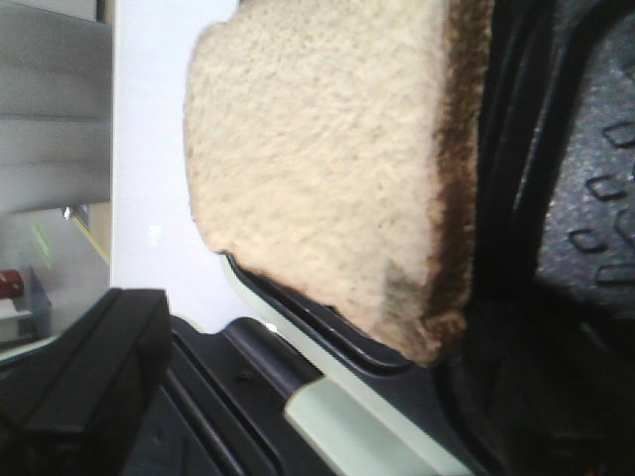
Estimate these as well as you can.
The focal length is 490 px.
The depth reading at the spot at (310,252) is fifteen centimetres.
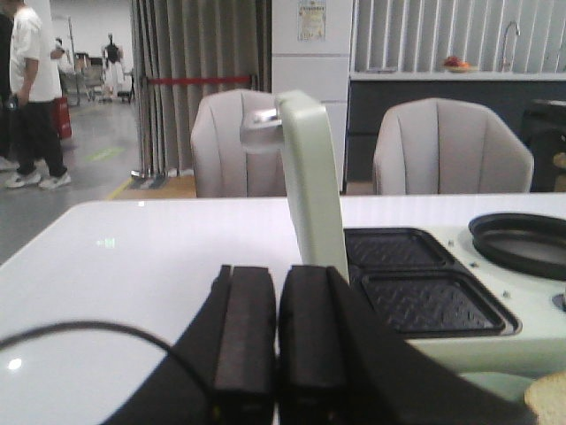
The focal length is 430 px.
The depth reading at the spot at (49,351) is forty-three centimetres.
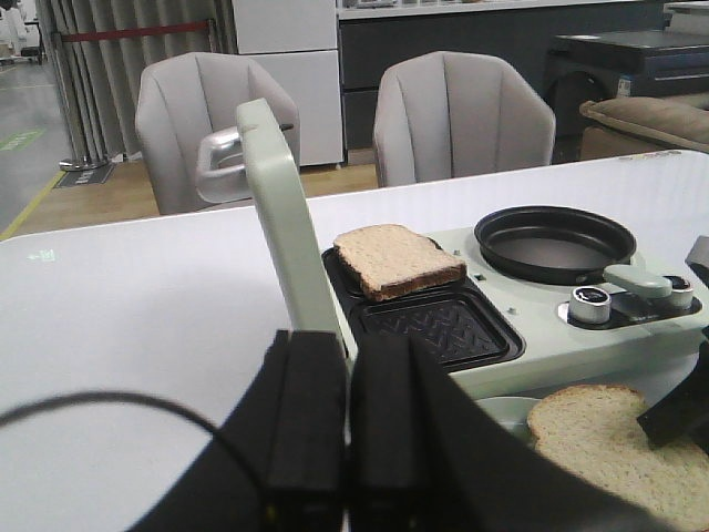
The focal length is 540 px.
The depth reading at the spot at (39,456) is forty-five centimetres.
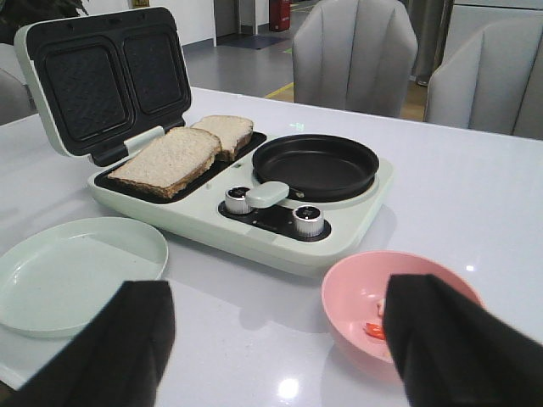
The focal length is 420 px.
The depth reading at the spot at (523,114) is one hundred seventeen centimetres.
